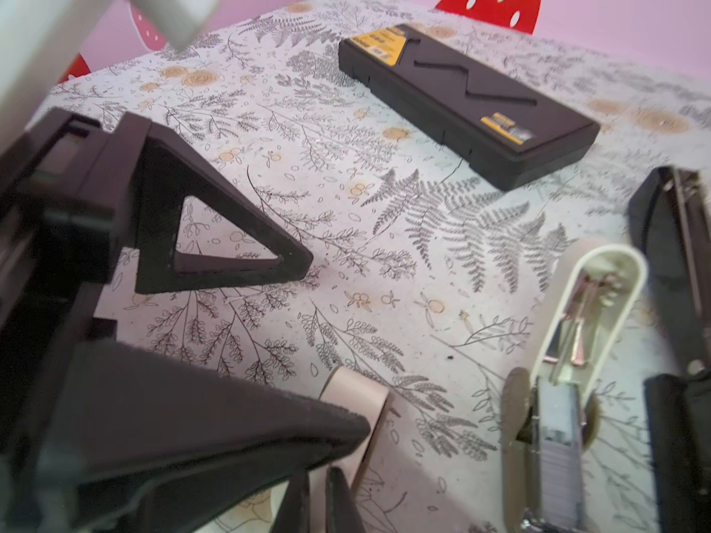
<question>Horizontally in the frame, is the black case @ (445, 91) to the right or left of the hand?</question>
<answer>right</answer>
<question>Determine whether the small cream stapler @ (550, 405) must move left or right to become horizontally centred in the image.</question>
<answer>left</answer>
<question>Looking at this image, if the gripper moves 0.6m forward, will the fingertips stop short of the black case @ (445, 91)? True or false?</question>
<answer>false</answer>
